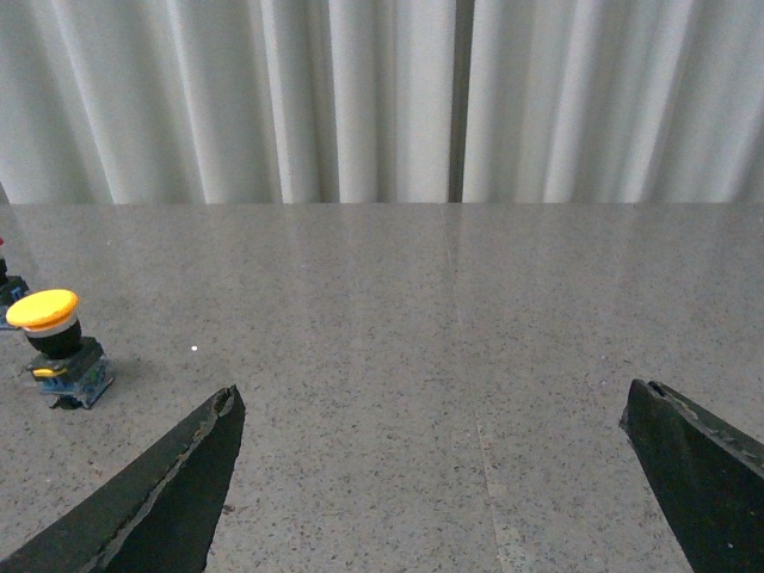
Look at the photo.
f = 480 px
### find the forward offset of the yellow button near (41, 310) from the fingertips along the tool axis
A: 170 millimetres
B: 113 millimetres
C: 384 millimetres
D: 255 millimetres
A: 170 millimetres

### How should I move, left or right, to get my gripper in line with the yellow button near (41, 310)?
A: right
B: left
B: left

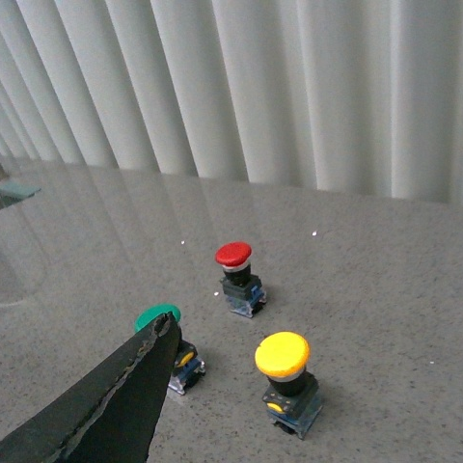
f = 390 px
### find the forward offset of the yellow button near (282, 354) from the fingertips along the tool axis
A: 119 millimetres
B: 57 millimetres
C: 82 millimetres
A: 119 millimetres

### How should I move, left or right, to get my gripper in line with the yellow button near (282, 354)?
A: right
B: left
B: left

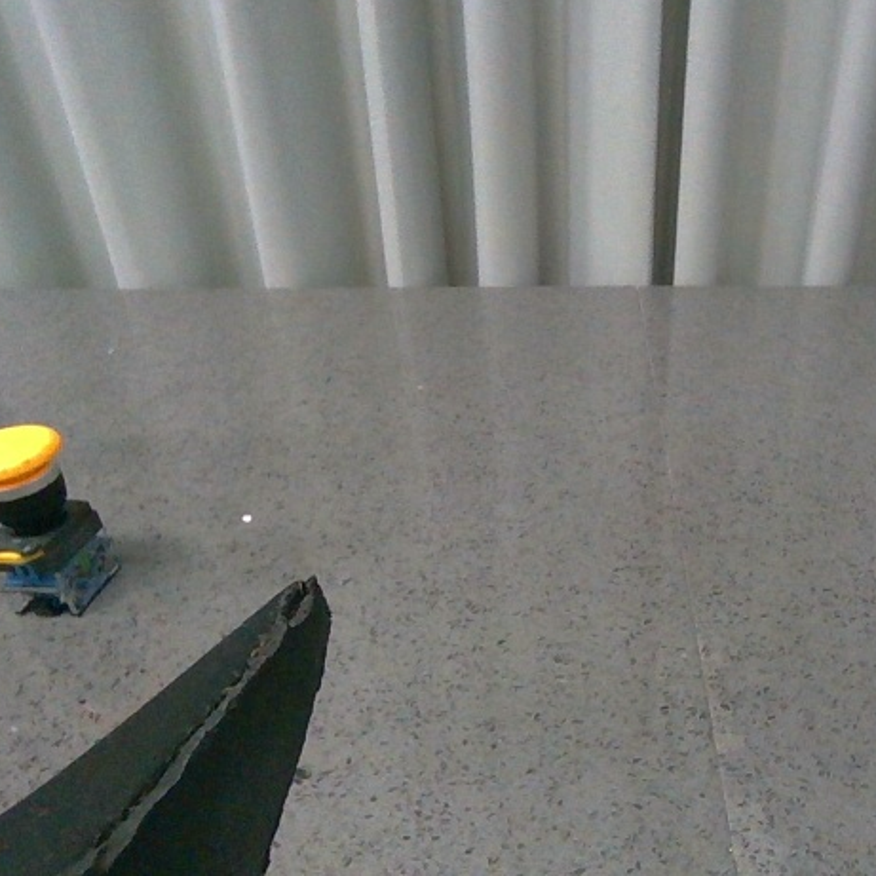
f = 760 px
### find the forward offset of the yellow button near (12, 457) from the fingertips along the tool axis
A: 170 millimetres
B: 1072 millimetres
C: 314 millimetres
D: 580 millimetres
A: 170 millimetres

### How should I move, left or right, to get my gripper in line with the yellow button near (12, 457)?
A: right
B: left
B: left

